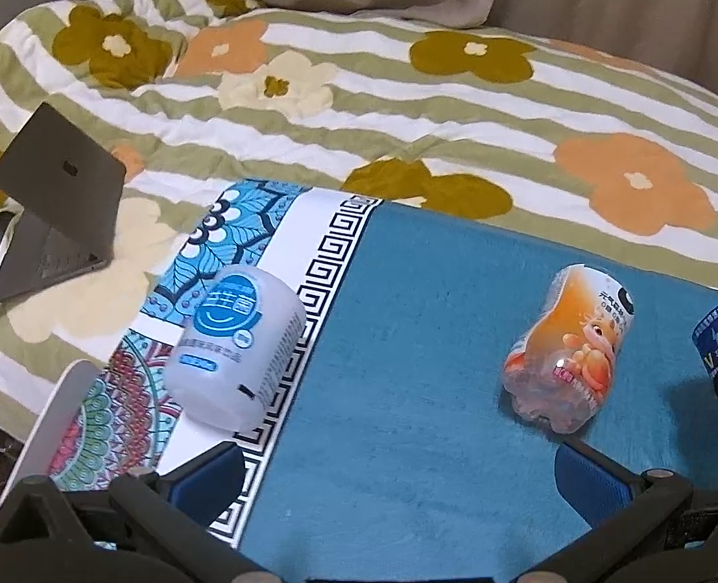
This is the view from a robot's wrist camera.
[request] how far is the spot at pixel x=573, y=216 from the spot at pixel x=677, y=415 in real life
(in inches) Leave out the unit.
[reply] 17.5
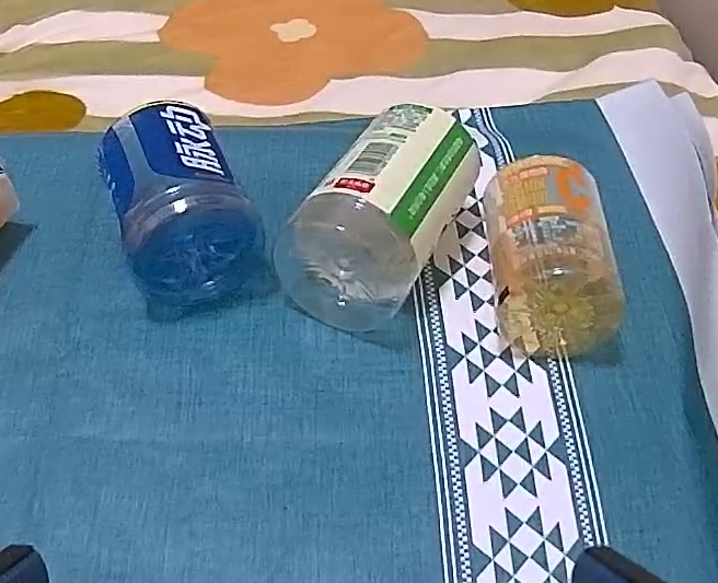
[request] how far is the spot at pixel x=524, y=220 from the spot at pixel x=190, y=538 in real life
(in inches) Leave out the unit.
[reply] 8.1
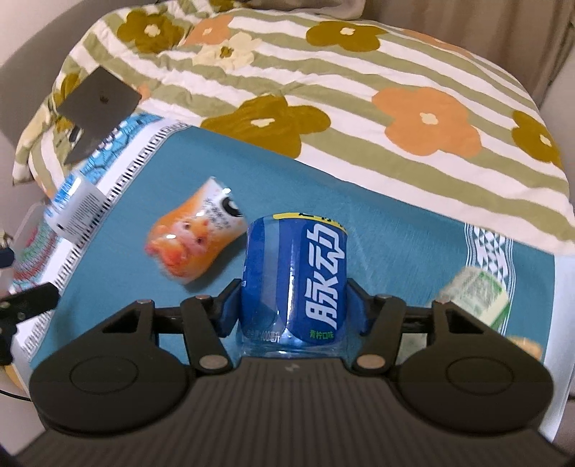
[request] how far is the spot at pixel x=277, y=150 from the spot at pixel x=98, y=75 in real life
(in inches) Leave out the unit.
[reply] 26.9
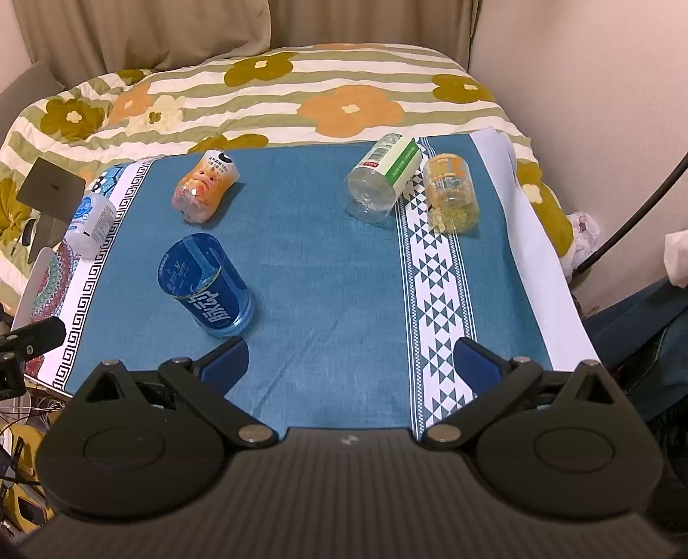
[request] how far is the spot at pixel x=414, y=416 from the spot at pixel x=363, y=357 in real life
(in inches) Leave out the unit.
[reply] 2.8
